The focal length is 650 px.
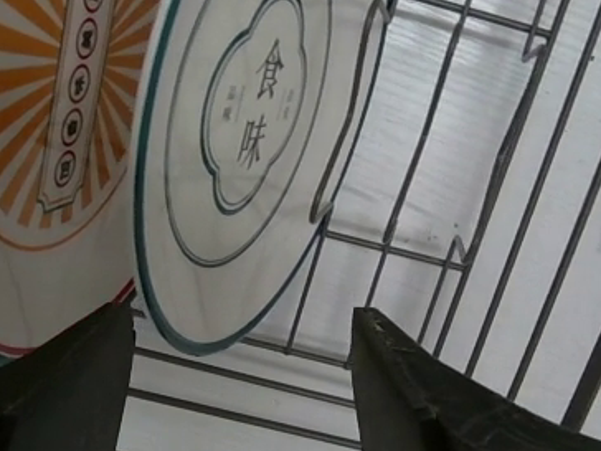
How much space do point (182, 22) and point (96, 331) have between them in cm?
7.3

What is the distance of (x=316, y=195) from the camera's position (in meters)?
0.30

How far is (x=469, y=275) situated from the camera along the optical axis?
335mm

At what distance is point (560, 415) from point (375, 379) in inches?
11.09

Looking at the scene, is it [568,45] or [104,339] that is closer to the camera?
[104,339]

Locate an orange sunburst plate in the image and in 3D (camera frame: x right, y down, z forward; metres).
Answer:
[18,93], at (-0.075, -0.035, 0.170)

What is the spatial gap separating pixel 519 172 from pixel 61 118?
8.68 inches

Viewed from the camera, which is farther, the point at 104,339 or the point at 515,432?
the point at 104,339

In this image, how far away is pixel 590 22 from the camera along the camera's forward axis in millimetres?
309

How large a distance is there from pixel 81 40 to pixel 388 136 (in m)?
0.16

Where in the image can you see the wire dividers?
[382,28]

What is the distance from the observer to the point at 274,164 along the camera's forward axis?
0.25 m

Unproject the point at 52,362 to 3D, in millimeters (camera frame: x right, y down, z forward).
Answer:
(-40, 22, 102)

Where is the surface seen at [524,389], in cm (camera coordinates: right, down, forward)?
(11.9, 8.8, 35.0)

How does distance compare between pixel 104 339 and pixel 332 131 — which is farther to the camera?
pixel 332 131

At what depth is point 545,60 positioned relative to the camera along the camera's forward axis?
0.31 m

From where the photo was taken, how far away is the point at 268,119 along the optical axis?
0.23m

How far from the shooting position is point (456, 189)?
32.3cm

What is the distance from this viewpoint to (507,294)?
0.34m

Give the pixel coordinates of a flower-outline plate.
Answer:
(260, 93)
